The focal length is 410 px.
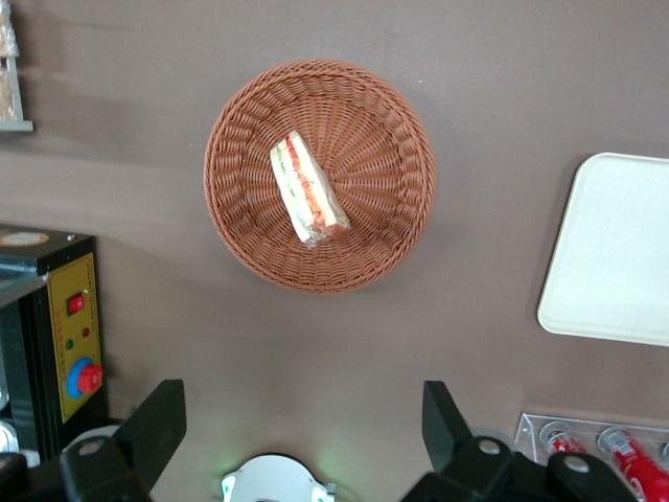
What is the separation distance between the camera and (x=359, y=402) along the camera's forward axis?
0.672 m

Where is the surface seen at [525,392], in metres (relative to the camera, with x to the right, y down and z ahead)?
(0.305, 0.221, 0.655)

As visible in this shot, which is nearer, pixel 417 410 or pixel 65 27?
pixel 65 27

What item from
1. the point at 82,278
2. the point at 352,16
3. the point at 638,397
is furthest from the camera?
the point at 638,397

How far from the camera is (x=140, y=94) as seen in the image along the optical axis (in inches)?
21.36

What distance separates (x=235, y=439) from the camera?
0.704 m

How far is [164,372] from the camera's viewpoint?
67.0 centimetres

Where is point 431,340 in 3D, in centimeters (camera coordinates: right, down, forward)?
(14.7, 13.1, 63.3)

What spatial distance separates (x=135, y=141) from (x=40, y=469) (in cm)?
54.5

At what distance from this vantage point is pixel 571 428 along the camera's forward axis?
667 millimetres

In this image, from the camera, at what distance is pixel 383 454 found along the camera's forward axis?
0.701m

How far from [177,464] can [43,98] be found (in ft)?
2.055

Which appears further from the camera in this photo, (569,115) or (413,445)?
(413,445)

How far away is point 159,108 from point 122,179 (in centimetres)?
11.6

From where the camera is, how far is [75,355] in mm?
587

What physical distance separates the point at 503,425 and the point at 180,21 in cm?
77.1

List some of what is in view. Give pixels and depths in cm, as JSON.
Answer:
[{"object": "tray", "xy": [617, 251], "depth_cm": 58.1}, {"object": "basket", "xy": [386, 157], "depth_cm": 54.0}, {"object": "sandwich", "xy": [305, 191], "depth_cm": 46.6}]

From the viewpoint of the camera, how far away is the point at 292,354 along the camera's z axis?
65.0 centimetres
